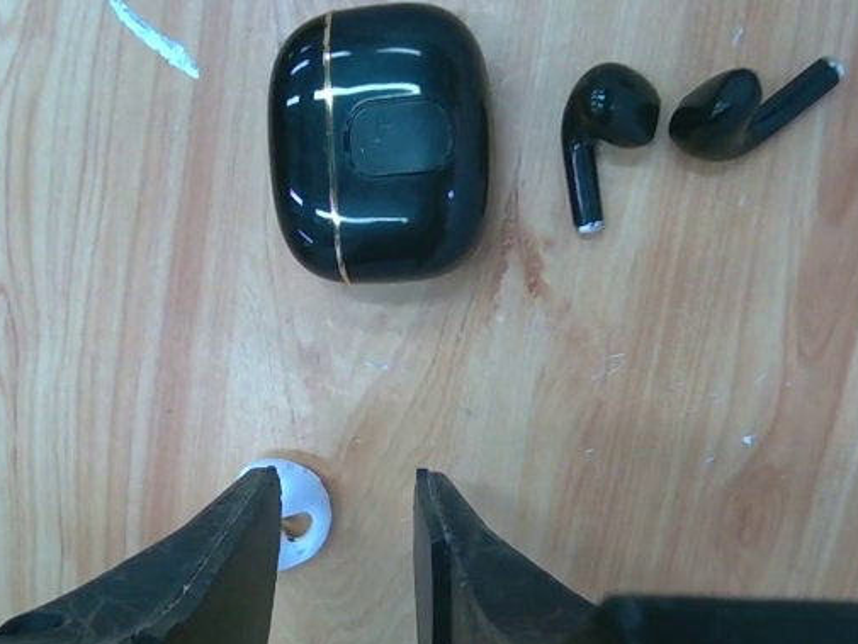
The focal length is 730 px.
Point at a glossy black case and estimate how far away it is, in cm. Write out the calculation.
Position in the image: (376, 84)
Edges: (269, 142), (488, 142)
Apparent size = 488 - 269 = 219 px
Real size ~ 4.3 cm
Depth = focal length * real size / apparent size = 730 * 4.3 / 219 = 14.3 cm
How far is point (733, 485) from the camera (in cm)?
15.7
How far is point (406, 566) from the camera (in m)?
0.177
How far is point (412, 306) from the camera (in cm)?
16.5
